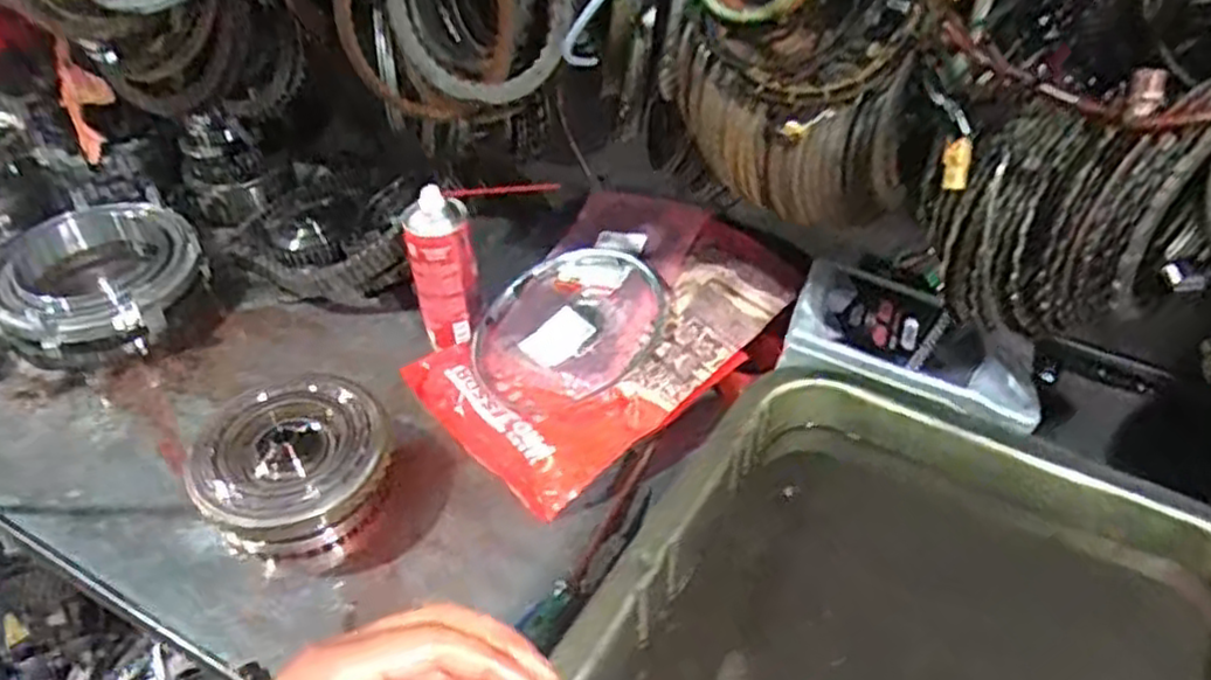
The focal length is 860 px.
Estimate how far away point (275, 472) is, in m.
0.766
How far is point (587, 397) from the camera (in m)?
0.876
